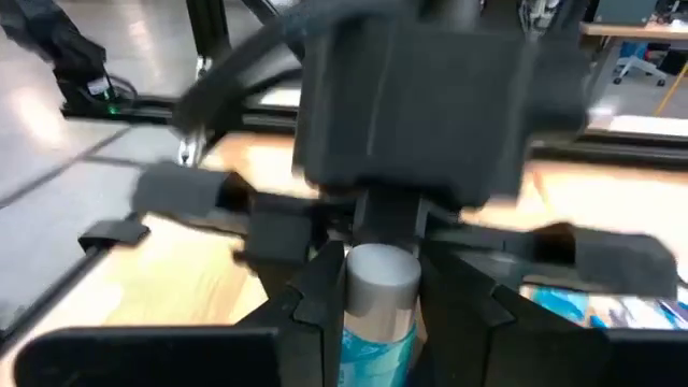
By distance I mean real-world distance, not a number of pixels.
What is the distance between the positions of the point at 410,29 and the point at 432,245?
0.058 m

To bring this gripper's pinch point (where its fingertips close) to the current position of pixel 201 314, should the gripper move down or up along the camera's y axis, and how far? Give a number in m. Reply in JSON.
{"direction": "down", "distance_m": 0.058}

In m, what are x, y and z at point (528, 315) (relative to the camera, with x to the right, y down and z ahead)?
(0.032, 0.021, 0.061)

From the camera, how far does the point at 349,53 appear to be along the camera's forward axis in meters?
0.085

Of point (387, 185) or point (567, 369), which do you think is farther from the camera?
point (387, 185)

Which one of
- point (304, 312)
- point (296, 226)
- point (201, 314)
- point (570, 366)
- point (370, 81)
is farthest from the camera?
point (201, 314)

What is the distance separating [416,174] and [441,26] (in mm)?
36

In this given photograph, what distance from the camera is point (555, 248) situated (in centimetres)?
10.6

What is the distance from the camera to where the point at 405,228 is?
98 mm

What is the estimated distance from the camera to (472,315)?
2.55 inches

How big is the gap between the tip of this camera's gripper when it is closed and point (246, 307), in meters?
0.149

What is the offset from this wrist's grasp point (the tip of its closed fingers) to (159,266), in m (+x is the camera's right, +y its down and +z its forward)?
(-0.144, 0.032, 0.138)

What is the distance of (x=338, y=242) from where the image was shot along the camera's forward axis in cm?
10.2

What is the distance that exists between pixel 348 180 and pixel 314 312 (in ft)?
0.130

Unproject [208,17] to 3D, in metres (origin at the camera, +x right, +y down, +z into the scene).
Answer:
(-0.174, -0.224, 0.434)

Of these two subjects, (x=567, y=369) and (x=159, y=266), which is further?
(x=159, y=266)

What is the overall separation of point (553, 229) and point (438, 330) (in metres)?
0.052

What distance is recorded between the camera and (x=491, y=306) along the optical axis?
6.4 cm

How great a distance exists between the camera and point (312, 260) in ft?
0.287

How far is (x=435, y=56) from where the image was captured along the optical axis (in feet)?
0.275

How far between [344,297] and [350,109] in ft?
0.166

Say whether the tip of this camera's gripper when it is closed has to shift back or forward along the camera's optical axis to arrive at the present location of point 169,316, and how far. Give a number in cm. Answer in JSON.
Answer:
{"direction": "forward", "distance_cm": 10.9}

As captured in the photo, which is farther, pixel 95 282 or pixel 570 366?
pixel 95 282

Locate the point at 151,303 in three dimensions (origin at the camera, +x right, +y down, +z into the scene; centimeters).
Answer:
(-12.7, 7.1, 22.5)

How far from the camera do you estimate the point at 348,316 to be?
97 mm

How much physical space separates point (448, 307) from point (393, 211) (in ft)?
0.103

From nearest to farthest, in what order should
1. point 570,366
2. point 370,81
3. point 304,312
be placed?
point 570,366
point 304,312
point 370,81
